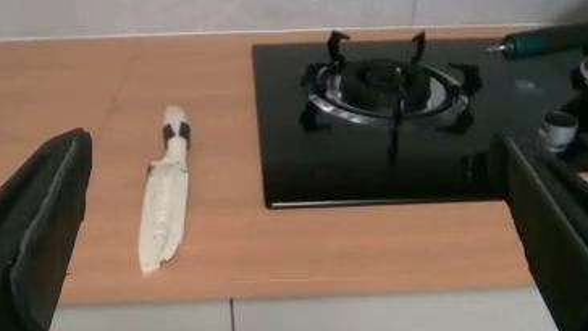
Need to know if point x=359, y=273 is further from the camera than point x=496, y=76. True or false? false
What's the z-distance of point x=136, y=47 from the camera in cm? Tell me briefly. 81.0 cm or so.
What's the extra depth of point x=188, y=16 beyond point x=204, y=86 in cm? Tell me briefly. 19.5 cm.
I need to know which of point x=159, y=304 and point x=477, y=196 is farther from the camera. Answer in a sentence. Point x=477, y=196 is more distant.
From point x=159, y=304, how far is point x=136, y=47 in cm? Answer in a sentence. That's roughly 48.9 cm.
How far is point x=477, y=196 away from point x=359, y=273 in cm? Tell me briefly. ~15.3 cm
